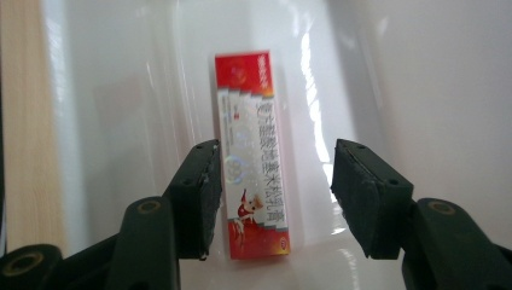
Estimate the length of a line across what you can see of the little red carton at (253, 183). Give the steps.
Actual span ~ 14.3 cm
Edge pixels: (242, 54), (260, 257)
Span in pixels = sqrt((260 - 242)**2 + (257 - 54)**2) = 204 px
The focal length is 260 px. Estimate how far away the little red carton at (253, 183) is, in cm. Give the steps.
Depth = focal length * actual span / span in pixels = 260 * 14.3 / 204 = 18.2 cm
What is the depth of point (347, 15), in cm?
22.1
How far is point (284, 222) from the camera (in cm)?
17.7
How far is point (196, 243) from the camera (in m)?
0.076
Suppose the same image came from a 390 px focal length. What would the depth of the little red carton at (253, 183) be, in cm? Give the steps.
Depth = focal length * actual span / span in pixels = 390 * 14.3 / 204 = 27.3 cm
